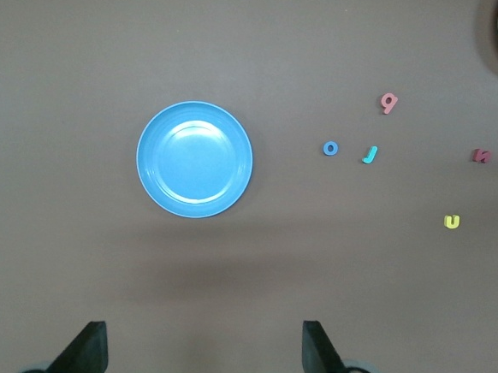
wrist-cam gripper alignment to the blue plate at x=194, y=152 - left by 1.8 in and up by 4.4 in
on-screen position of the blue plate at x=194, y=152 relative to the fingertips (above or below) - above
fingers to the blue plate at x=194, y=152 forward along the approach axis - 16.7 in
